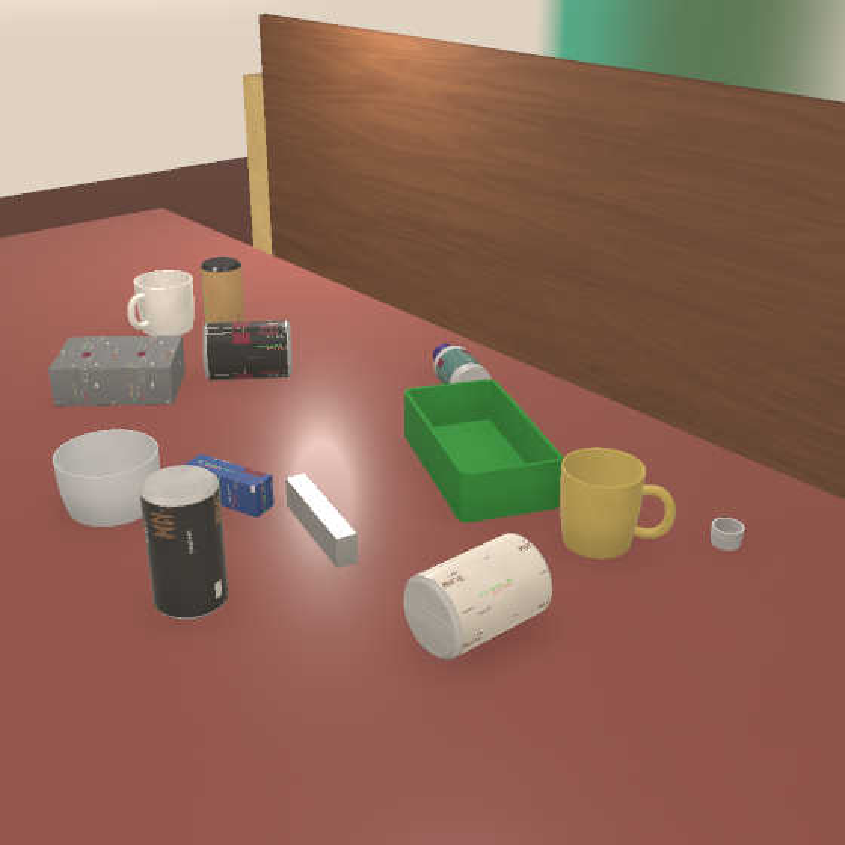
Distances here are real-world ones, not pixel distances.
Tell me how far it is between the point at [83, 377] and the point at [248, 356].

About 20.0 cm

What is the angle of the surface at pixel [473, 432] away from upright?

About 90°

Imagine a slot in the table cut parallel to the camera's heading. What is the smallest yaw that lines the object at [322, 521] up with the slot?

About 28°

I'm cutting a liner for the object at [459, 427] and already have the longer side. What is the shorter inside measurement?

About 10.4 cm

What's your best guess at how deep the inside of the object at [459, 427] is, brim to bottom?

About 5.2 cm

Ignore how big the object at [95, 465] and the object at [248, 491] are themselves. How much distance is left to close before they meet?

About 2.4 cm

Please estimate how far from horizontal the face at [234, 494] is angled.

About 90°

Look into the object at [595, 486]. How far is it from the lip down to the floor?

About 7.7 cm

